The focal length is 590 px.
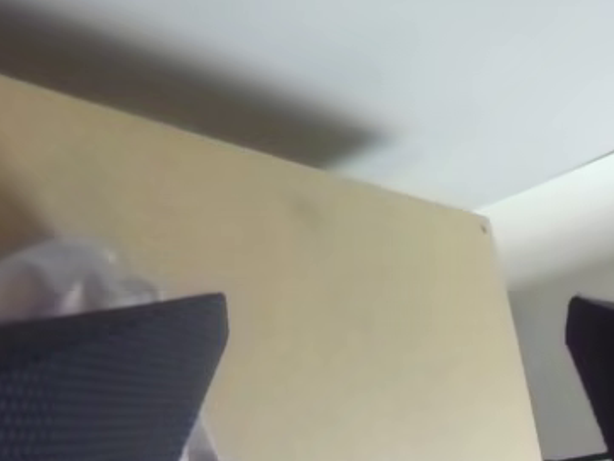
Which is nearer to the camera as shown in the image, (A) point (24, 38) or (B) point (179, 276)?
(B) point (179, 276)

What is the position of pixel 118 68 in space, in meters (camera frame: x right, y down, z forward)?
(-0.179, -0.144, 0.511)

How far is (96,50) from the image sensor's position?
477mm

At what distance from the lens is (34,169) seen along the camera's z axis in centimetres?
32.6

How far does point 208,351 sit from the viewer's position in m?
0.107

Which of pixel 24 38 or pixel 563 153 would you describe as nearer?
pixel 24 38

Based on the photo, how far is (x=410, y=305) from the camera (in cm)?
53.4

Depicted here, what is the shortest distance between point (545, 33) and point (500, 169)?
350 mm

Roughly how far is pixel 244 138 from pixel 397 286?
26.3 cm

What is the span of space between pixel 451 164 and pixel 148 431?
77.8 centimetres

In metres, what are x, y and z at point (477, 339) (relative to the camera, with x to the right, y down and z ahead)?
(0.176, 0.118, 0.595)

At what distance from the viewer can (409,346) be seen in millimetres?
514

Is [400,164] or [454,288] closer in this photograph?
[454,288]

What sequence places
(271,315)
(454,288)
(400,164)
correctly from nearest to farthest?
(271,315), (454,288), (400,164)

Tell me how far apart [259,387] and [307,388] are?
1.66 inches

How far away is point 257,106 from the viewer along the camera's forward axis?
0.611m

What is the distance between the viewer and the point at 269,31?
49.1 cm

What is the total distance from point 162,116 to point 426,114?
302mm

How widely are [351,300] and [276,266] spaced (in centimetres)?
8.0

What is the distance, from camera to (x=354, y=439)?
1.414 feet

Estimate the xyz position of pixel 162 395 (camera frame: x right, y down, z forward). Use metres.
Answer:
(-0.023, 0.026, 0.089)

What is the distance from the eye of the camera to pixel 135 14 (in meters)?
0.443

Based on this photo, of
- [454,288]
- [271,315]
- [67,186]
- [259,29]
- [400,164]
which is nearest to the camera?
[67,186]
